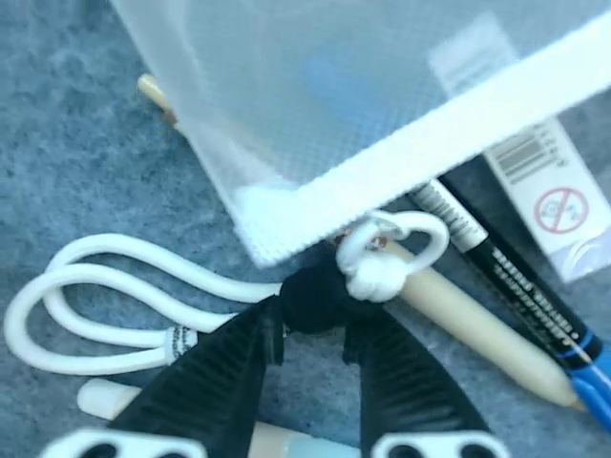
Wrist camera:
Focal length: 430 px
Tell me the distance from the viewpoint to the spot at pixel (300, 262). Use mm. Roughly is fine.
126 mm

From the camera, how far is the spot at pixel (126, 197) (mm)? Roughly is fine.
130 mm

Tell me if the spot at pixel (540, 254) is farther away than the spot at pixel (287, 375).
no

So how far away from us is the spot at pixel (174, 22) in this picture (mm)? Roughly is fine.
113 mm

